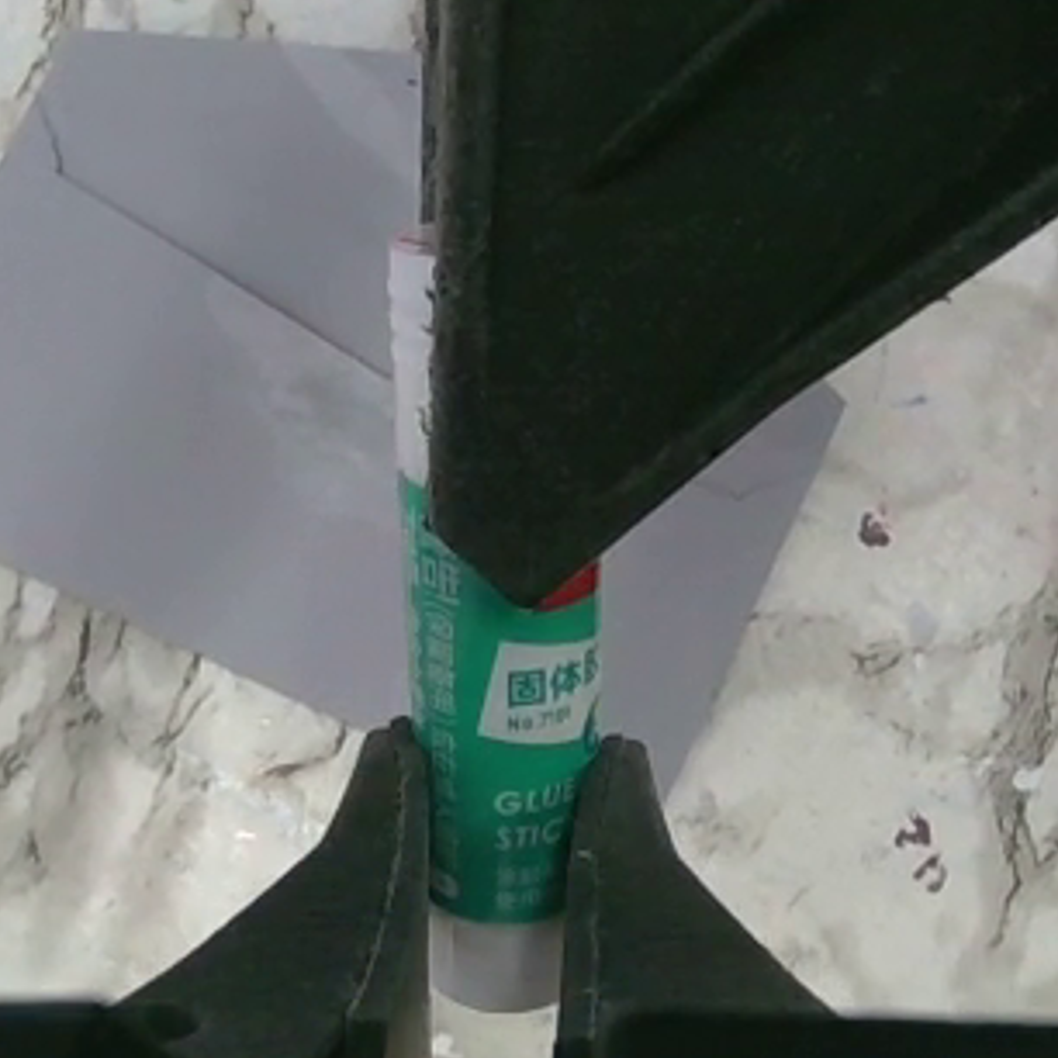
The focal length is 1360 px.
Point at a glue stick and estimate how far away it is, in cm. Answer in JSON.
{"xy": [499, 672], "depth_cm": 12.4}
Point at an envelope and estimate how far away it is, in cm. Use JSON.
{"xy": [133, 402], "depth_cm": 33.9}
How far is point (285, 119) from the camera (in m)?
0.35
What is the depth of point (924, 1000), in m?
0.35
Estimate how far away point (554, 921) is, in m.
0.09
